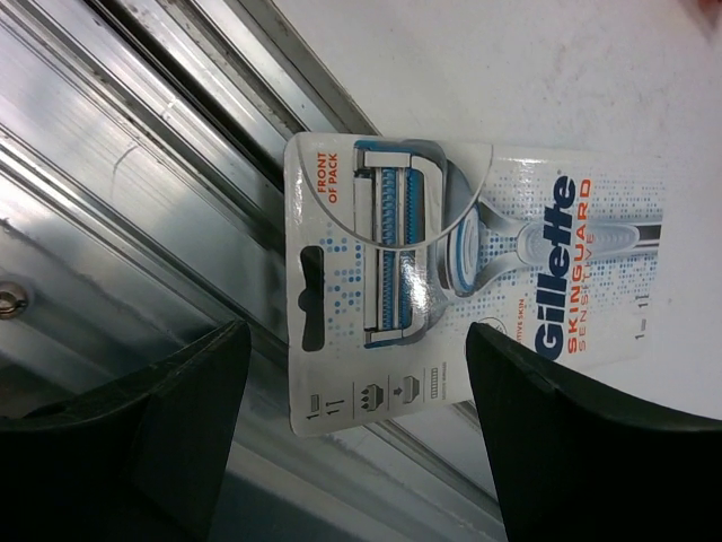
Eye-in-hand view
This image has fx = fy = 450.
Prompt: Is the distance from the camera to point [398, 433] smaller than the distance from the camera to point [420, 285]?
Response: No.

Prompt: Which lies at a shorter distance from the camera: point [214, 400] or point [255, 453]? Tell me briefly.
Response: Should be point [214, 400].

Prompt: Quick one: depth of point [91, 381]? Answer in centimeters. Tell me briefly.
Response: Close to 13.2 cm.

Prompt: Distance of point [201, 18] from the lens? Answer in centimeters. Tell me briefly.
Response: 13.3 cm, roughly.

Prompt: Between point [91, 381] and point [221, 75], how far is it? Answer in centimeters. Tell me briefly.
Response: Just about 10.2 cm.

